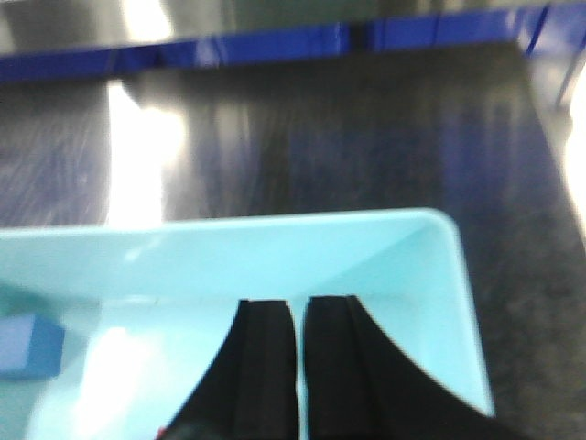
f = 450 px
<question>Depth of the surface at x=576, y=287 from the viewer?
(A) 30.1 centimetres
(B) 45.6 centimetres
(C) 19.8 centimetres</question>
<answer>(A) 30.1 centimetres</answer>
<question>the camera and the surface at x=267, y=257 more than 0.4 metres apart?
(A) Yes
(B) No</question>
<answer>(B) No</answer>
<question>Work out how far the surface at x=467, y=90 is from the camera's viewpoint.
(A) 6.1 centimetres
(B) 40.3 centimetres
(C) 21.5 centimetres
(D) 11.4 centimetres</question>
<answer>(B) 40.3 centimetres</answer>
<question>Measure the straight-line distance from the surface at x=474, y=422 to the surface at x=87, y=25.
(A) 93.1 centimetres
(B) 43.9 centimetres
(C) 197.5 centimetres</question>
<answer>(B) 43.9 centimetres</answer>
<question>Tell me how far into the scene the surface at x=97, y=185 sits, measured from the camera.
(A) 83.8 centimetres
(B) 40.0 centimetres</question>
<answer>(B) 40.0 centimetres</answer>
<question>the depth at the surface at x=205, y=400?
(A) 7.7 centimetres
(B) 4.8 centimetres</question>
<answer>(A) 7.7 centimetres</answer>
